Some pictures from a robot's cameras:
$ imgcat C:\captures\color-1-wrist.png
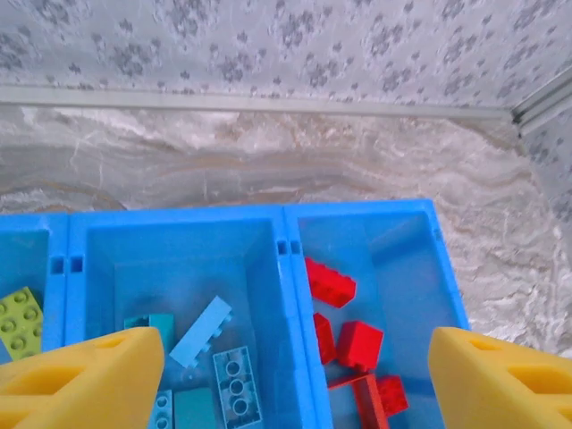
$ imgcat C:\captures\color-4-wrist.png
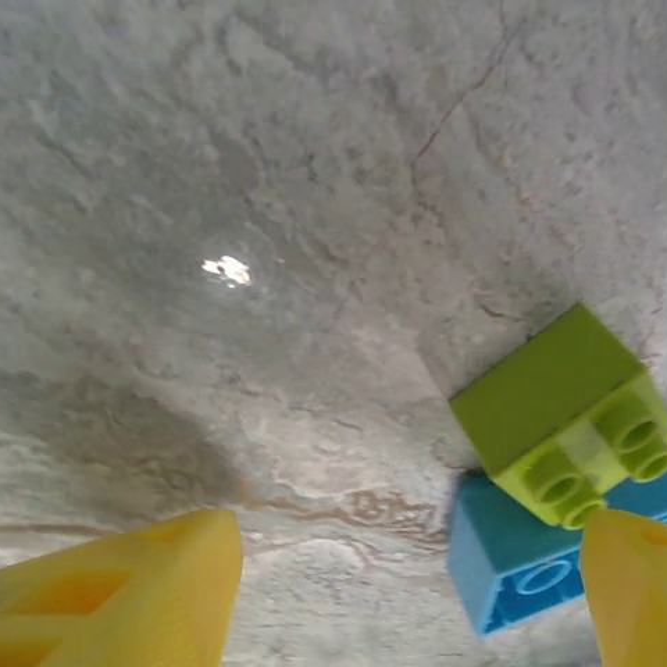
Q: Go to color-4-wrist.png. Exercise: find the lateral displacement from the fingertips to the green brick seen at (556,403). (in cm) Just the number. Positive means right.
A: 2.5
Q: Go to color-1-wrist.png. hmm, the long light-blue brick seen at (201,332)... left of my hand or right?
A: left
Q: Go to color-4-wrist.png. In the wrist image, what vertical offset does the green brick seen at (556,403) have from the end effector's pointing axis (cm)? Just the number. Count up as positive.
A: 2.0
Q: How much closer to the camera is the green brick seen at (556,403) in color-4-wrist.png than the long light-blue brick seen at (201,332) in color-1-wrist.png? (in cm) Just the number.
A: 21.0
